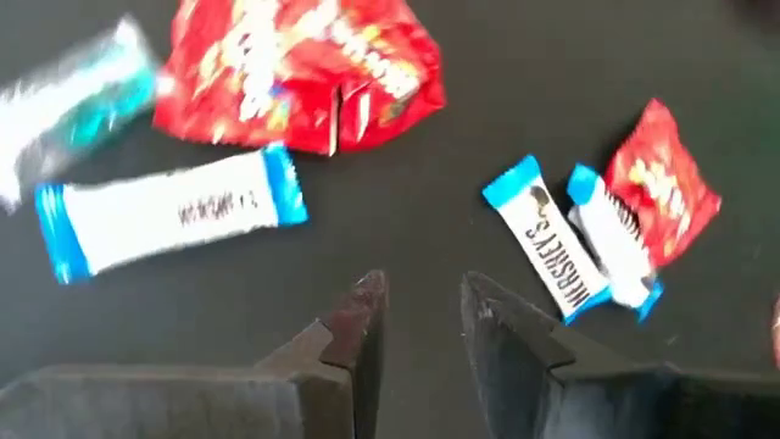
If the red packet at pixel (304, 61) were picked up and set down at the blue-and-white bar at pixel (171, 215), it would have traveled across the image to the left.
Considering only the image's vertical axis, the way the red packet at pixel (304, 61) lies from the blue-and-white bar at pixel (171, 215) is up.
